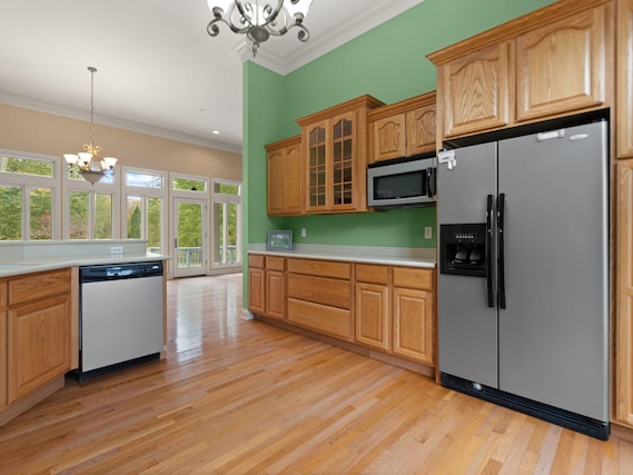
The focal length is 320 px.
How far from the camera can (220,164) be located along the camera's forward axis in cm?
870

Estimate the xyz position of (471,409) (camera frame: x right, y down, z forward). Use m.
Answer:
(1.01, 1.12, 2.14)

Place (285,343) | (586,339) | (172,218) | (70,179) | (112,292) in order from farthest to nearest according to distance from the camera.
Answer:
(172,218) > (70,179) > (285,343) > (112,292) > (586,339)

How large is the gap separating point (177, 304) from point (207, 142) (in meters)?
4.89

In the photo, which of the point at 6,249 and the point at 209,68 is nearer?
the point at 6,249

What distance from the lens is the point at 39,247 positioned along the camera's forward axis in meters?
2.72

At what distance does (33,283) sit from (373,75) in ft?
12.2

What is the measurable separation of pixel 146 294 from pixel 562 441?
9.88 ft

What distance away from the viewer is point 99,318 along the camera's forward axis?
2444 mm

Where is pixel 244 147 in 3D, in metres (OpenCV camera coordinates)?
(-0.98, -1.21, 4.29)

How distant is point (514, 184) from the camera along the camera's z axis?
2.10m

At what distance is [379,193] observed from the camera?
3163mm

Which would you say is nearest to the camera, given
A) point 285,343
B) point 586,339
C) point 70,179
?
point 586,339

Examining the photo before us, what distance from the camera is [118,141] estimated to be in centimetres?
684

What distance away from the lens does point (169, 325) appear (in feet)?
13.0

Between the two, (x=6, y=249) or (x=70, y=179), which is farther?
(x=70, y=179)

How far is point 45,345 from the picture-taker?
6.91ft

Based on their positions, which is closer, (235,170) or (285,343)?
(285,343)

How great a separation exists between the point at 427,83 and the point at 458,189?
5.04ft

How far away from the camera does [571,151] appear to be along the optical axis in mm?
1914

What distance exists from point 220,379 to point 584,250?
2.57 metres

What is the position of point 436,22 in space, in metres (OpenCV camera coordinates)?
(1.19, -2.13, 3.24)

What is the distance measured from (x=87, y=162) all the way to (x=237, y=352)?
12.9 ft
